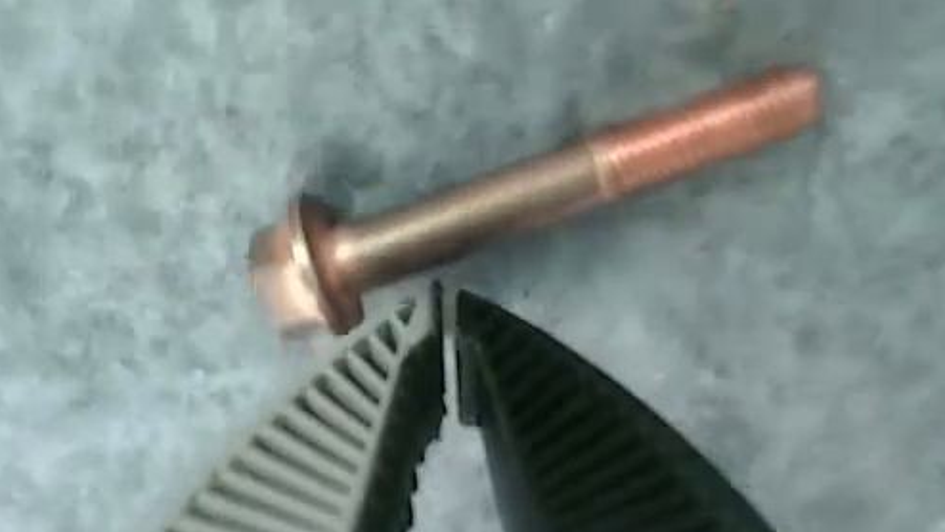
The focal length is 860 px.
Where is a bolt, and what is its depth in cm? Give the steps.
Position in the image: (534, 198)
Edge pixels: (259, 292), (723, 88)
Size in the image = √((723 − 259)² + (292 − 88)²) = 507 px
True size ≈ 7.1 cm
Distance = focal length × true size / size in the image = 860 × 7.1 / 507 = 12.0 cm
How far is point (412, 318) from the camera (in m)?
0.116
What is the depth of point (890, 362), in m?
0.133
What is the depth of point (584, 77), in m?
0.119
